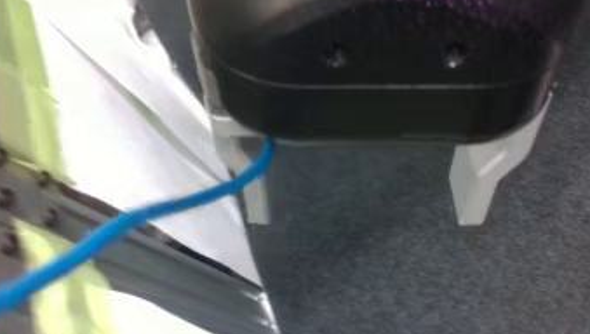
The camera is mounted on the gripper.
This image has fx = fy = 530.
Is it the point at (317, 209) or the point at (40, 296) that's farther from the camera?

point at (317, 209)

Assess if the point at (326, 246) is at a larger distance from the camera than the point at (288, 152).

No

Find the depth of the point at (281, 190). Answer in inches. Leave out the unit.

27

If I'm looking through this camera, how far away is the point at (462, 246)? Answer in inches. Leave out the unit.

21

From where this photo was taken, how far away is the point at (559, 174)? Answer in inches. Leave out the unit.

20

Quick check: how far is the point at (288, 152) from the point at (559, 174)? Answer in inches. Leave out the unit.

14

